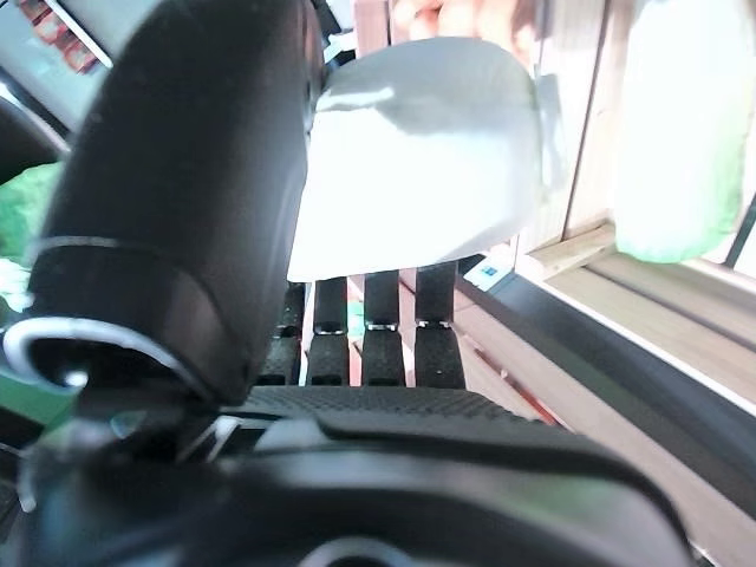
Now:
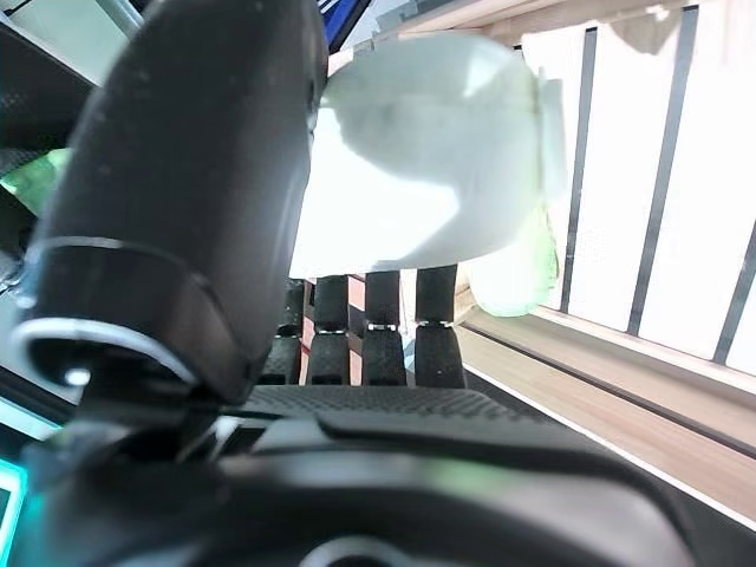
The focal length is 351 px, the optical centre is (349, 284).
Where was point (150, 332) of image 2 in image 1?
on the gripper
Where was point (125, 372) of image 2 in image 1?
on the gripper
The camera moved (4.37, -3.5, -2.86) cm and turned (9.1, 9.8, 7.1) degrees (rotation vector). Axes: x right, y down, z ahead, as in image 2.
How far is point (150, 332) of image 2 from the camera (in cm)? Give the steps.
Same point in image 1: it moves with the camera, so can't triangulate
Depth by eye ≈ 5.0 cm
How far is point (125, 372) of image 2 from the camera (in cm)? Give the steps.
Same point in image 1: it moves with the camera, so can't triangulate
Depth by eye ≈ 5.3 cm
